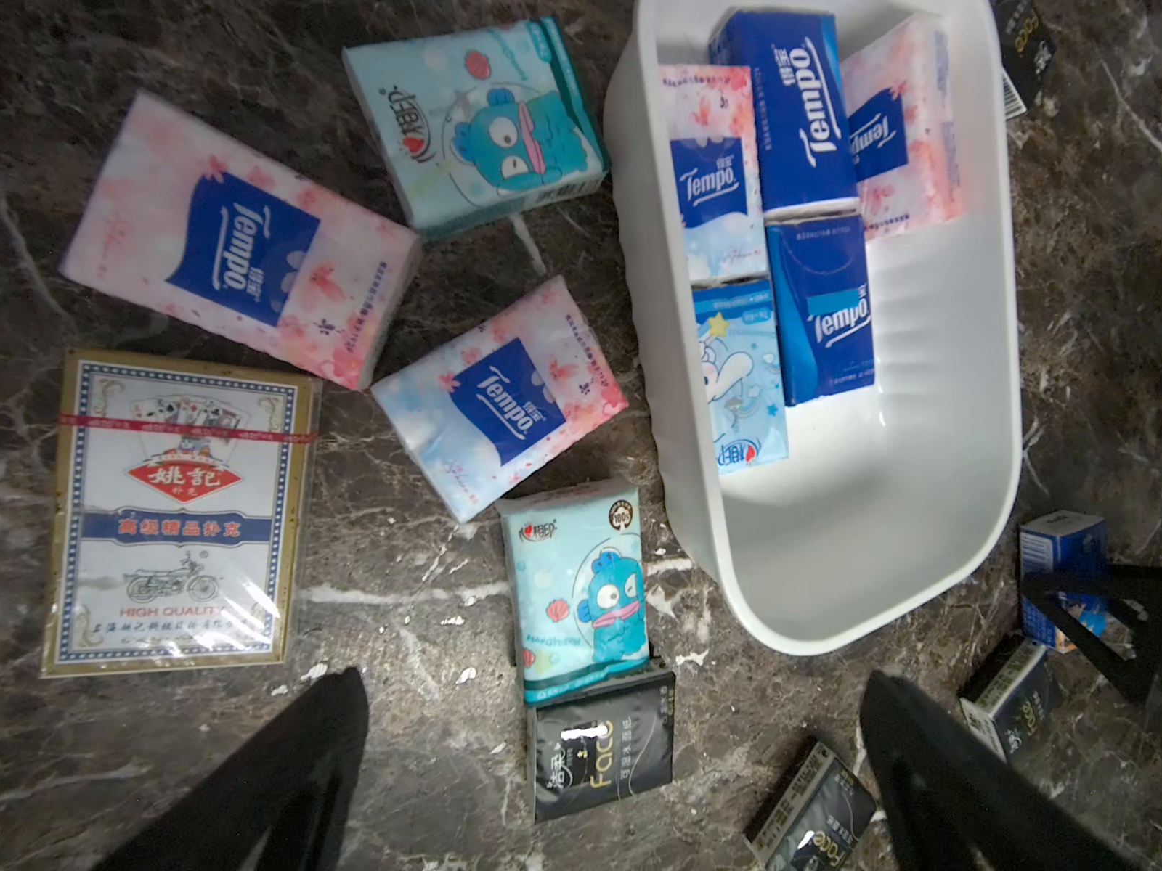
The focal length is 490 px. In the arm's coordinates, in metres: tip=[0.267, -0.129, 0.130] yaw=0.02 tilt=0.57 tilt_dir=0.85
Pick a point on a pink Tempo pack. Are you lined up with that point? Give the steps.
Pink Tempo pack: at (241, 241)
Spot straight below the gripper: (526, 560)
Error right in the image ≈ -0.078 m
Error up in the image ≈ 0.097 m
Image right, in the arm's axes = (cos(yaw), sin(yaw)) = (cos(0.02), sin(0.02)) = (1.000, 0.020)
Image up, in the arm's axes = (-sin(yaw), cos(yaw)) = (-0.020, 1.000)
Move = error right × image right + error up × image up = -0.078 × (1.000, 0.020) + 0.097 × (-0.020, 1.000) = (-0.080, 0.095) m
Goal = tip + move = (0.267, -0.129) + (-0.080, 0.095) = (0.187, -0.034) m
Distance to move = √((-0.080)² + 0.095²) = 0.124 m
Lined up (within 0.02 m)? 0.124 ≥ 0.02, so no
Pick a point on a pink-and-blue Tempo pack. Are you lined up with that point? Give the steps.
Pink-and-blue Tempo pack: at (498, 400)
Spot straight below the gripper: (526, 560)
Error right in the image ≈ -0.009 m
Error up in the image ≈ 0.054 m
Image right, in the arm's axes = (cos(yaw), sin(yaw)) = (cos(0.02), sin(0.02)) = (1.000, 0.020)
Image up, in the arm's axes = (-sin(yaw), cos(yaw)) = (-0.020, 1.000)
Move = error right × image right + error up × image up = -0.009 × (1.000, 0.020) + 0.054 × (-0.020, 1.000) = (-0.010, 0.054) m
Goal = tip + move = (0.267, -0.129) + (-0.010, 0.054) = (0.257, -0.075) m
Distance to move = √((-0.010)² + 0.054²) = 0.055 m
Lined up (within 0.02 m)? 0.055 ≥ 0.02, so no
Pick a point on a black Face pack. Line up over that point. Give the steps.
Black Face pack: at (599, 747)
Spot straight below the gripper: (526, 560)
Error right in the image ≈ 0.030 m
Error up in the image ≈ -0.080 m
Image right, in the arm's axes = (cos(yaw), sin(yaw)) = (cos(0.02), sin(0.02)) = (1.000, 0.020)
Image up, in the arm's axes = (-sin(yaw), cos(yaw)) = (-0.020, 1.000)
Move = error right × image right + error up × image up = 0.030 × (1.000, 0.020) + (-0.080) × (-0.020, 1.000) = (0.032, -0.079) m
Goal = tip + move = (0.267, -0.129) + (0.032, -0.079) = (0.299, -0.208) m
Distance to move = √(0.032² + (-0.079)²) = 0.085 m
Lined up already (within 0.02 m)? 0.085 ≥ 0.02, so no
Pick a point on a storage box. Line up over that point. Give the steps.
Storage box: at (883, 528)
Spot straight below the gripper: (526, 560)
Error right in the image ≈ 0.183 m
Error up in the image ≈ -0.010 m, ignoring height (the point only appears above the landing spot because of the viewpoint)
Image right, in the arm's axes = (cos(yaw), sin(yaw)) = (cos(0.02), sin(0.02)) = (1.000, 0.020)
Image up, in the arm's axes = (-sin(yaw), cos(yaw)) = (-0.020, 1.000)
Move = error right × image right + error up × image up = 0.183 × (1.000, 0.020) + (-0.010) × (-0.020, 1.000) = (0.183, -0.006) m
Goal = tip + move = (0.267, -0.129) + (0.183, -0.006) = (0.450, -0.135) m
Distance to move = √(0.183² + (-0.006)²) = 0.183 m
Lined up already (within 0.02 m)? 0.183 ≥ 0.02, so no
